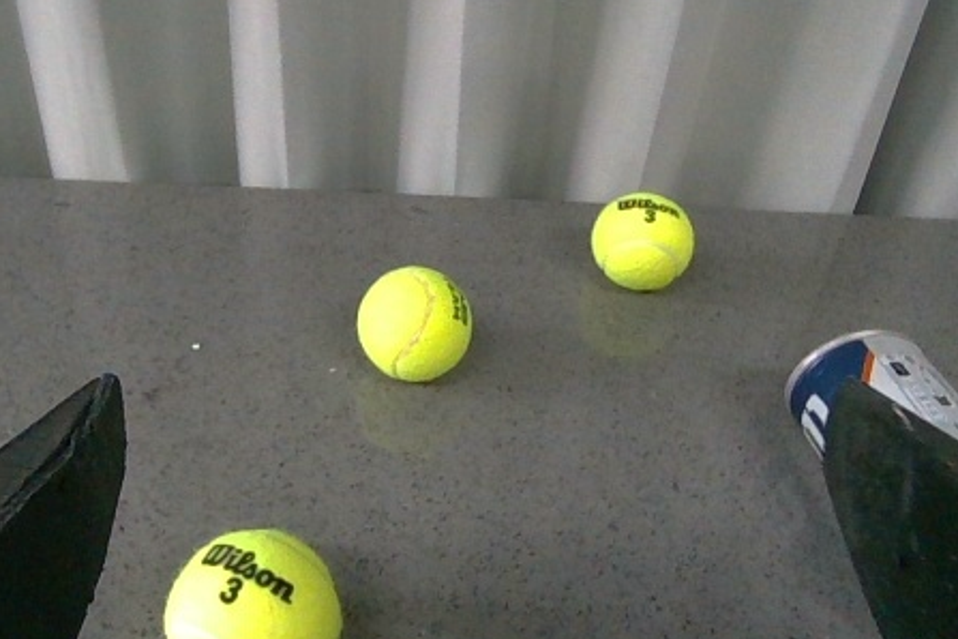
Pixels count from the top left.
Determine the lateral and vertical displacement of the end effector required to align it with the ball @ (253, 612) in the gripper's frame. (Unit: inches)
left by 2.3 / down by 8.1

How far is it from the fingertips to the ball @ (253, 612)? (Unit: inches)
9.8

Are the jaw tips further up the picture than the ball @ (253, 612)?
Yep

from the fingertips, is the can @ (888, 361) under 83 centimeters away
Yep

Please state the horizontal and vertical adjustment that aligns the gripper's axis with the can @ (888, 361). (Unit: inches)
right by 9.2 / down by 7.5

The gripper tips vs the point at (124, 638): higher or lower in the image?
Higher

